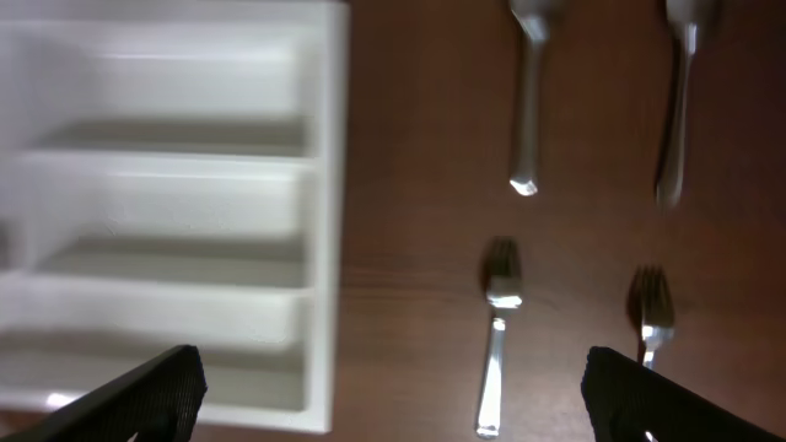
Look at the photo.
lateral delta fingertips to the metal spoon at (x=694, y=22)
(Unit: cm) 23.7 cm to the right
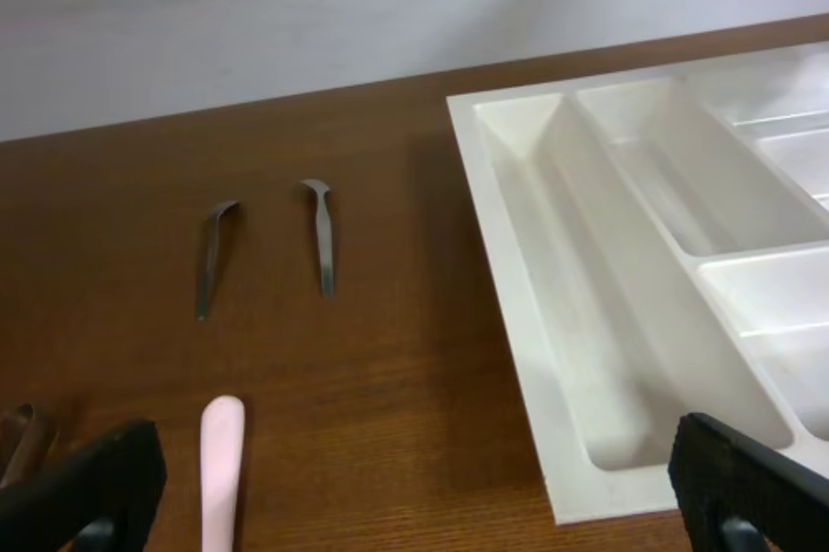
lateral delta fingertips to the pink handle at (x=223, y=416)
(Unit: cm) 10.1 cm to the left
